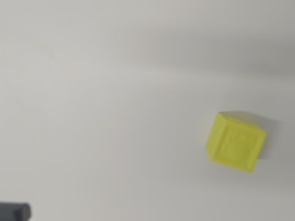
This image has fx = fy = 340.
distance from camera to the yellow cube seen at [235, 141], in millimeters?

Roughly 406 millimeters.

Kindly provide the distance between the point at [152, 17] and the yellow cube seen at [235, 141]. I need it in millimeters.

Roughly 187 millimeters.

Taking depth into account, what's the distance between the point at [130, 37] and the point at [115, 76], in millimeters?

Roughly 55 millimeters.

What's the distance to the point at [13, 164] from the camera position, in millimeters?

Roughly 477 millimeters.

